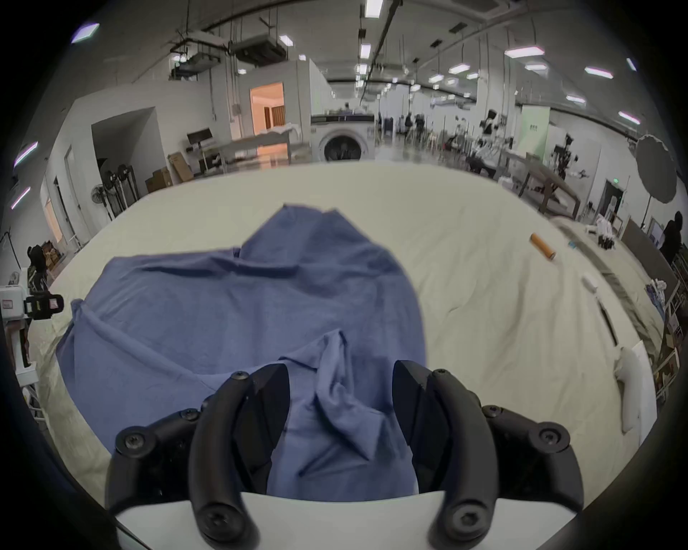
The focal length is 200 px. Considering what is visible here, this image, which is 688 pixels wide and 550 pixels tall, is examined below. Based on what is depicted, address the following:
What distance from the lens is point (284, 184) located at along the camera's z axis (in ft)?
1.838

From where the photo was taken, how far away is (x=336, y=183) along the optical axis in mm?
539

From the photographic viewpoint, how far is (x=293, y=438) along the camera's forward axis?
0.387ft

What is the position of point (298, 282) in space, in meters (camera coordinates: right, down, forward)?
(-0.053, 0.008, 0.230)

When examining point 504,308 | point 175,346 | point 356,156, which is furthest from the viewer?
point 356,156

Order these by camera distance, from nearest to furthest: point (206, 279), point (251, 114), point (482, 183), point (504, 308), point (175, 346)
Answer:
point (175, 346)
point (504, 308)
point (206, 279)
point (482, 183)
point (251, 114)

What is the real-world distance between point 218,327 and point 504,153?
5538 mm

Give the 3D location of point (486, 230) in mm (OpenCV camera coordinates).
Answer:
(293, -92, 347)

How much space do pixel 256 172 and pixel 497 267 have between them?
2.985 feet

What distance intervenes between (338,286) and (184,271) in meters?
0.247

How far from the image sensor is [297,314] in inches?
7.92

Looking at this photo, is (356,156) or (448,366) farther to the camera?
(356,156)

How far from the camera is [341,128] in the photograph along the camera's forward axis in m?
1.520

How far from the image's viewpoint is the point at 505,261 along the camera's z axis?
0.273 metres

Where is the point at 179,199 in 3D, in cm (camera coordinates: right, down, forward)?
(-66.4, -30.5, 60.7)

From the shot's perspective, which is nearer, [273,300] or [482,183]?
[273,300]

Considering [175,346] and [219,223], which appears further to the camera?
[219,223]

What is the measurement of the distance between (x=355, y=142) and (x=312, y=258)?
1885mm

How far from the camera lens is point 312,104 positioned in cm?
480.2

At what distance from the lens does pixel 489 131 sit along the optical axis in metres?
2.836

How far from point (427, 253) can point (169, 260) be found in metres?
0.437

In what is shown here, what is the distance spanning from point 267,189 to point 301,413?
0.580 m

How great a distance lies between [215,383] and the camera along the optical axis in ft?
0.477
